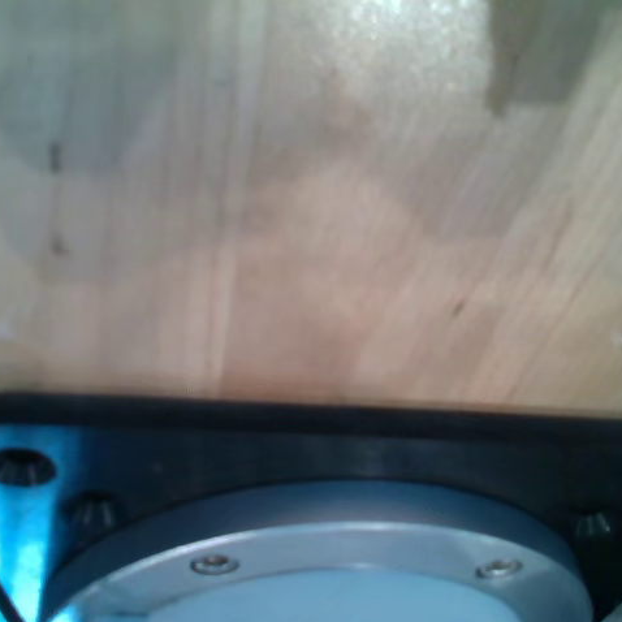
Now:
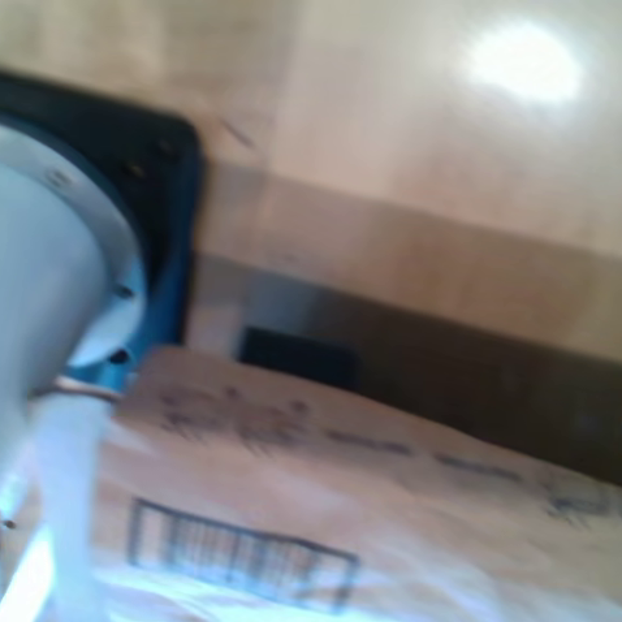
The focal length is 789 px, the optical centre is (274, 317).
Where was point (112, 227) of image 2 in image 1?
[558, 607]
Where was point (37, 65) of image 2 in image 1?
[468, 400]
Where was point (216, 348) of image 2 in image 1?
out of view
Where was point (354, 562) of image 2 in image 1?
out of view
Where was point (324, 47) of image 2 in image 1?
out of view
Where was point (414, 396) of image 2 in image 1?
out of view
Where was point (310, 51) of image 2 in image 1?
out of view
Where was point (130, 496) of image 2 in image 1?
out of view
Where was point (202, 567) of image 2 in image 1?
out of view
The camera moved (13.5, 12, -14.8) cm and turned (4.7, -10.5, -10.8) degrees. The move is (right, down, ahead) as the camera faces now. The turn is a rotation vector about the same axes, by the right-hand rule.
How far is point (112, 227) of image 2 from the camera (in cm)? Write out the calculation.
In image 1: (558, 607)
Lens distortion: small
With the camera's turn undone = (558, 607) rotated by (-4.7, 10.5, 10.8) degrees = (673, 781)
Parallax in x = 673 - 112 = 561 px
Pixels from centre = 673 - 274 = 399 px
Depth = (focal length * move right - pixels from centre * move ahead) / parallax = (789 * 13.5 - 399 * (-14.8)) / 561 = (10651.5 - (-5905.2)) / 561 = 16556.7 / 561 = 29.5 cm
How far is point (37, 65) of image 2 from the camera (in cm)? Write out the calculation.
In image 1: (468, 400)
Lens distortion: small
With the camera's turn undone = (468, 400) rotated by (-4.7, 10.5, 10.8) degrees = (606, 526)
Parallax in x = 606 - 37 = 569 px
Pixels from centre = 606 - 274 = 332 px
Depth = (focal length * move right - pixels from centre * move ahead) / parallax = (789 * 13.5 - 332 * (-14.8)) / 569 = (10651.5 - (-4913.6)) / 569 = 15565.1 / 569 = 27.4 cm
